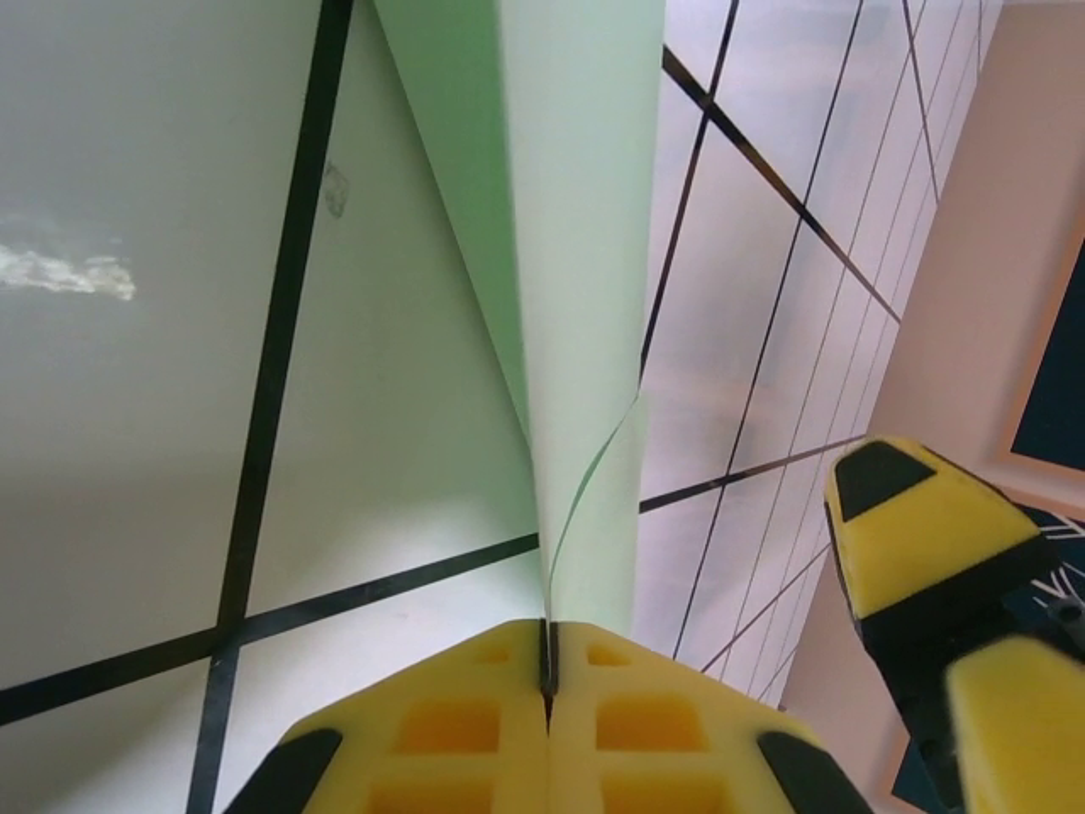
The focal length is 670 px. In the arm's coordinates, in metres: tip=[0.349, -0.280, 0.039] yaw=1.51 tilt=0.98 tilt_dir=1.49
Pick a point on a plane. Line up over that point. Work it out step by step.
Plane: at (568, 255)
Spot straight below the gripper: (400, 577)
Error right in the picture ≈ 0.044 m
Error up in the picture ≈ 0.043 m
Picture right, in the arm's axes = (cos(yaw), sin(yaw)) = (cos(1.51), sin(1.51)) = (0.061, 0.998)
Picture up, in the arm's axes = (-sin(yaw), cos(yaw)) = (-0.998, 0.061)
Move = error right * picture right + error up * picture up = 0.044 * (0.061, 0.998) + 0.043 * (-0.998, 0.061) = (-0.040, 0.047) m
Goal = tip + move = (0.349, -0.280) + (-0.040, 0.047) = (0.309, -0.233) m
Length of the move = sqrt((-0.040)^2 + 0.047^2) = 0.062 m
Lined up already (within 0.02 m)? 0.062 >= 0.02, so no
